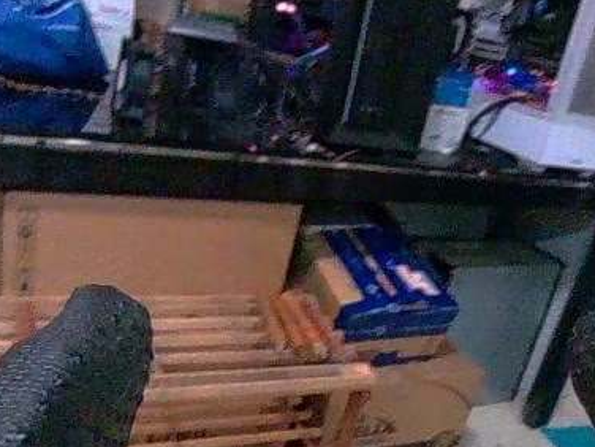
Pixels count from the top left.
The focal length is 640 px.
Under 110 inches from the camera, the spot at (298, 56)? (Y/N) Y
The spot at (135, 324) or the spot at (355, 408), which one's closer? spot at (135, 324)
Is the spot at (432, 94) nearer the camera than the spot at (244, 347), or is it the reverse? spot at (244, 347)
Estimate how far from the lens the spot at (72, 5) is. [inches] 44.5
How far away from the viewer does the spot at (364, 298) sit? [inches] 42.2
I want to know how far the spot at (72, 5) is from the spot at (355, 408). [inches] 32.4
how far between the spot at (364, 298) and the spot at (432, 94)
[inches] 13.9
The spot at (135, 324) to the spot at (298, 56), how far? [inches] 42.7
